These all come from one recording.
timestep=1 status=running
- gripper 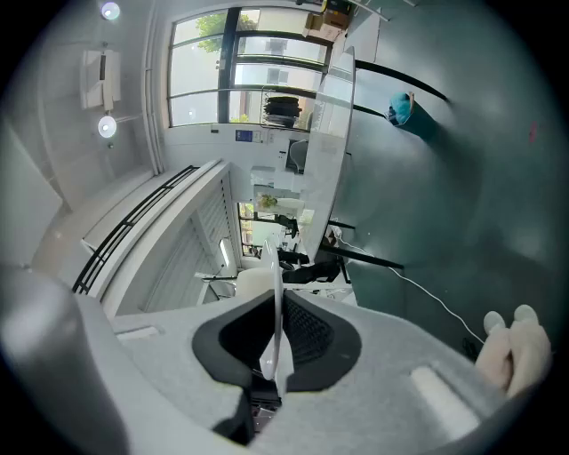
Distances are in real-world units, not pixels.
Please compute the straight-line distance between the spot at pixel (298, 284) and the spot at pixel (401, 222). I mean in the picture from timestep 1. 1.11 metres.
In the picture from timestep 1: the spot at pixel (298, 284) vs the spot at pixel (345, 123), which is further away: The spot at pixel (298, 284).
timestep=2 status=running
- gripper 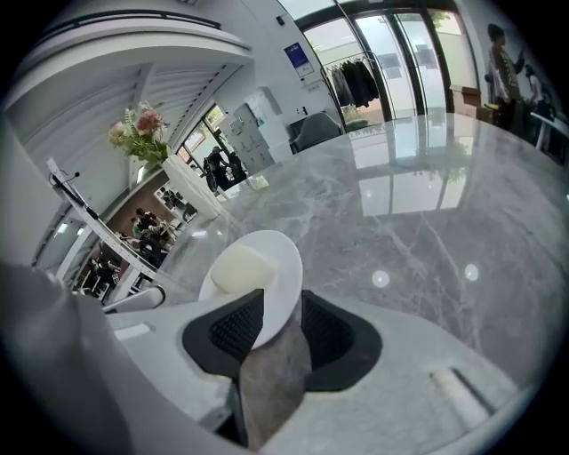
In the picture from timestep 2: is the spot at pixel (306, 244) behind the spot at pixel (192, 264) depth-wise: No.
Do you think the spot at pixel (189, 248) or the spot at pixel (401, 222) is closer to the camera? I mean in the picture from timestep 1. The spot at pixel (401, 222).
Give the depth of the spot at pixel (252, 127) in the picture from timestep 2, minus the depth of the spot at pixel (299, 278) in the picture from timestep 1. 0.95 metres.
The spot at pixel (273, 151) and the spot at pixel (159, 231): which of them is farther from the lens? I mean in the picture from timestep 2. The spot at pixel (159, 231).
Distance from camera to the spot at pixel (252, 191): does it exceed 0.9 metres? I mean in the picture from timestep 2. No.
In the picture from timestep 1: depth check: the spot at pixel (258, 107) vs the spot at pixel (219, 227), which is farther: The spot at pixel (219, 227).
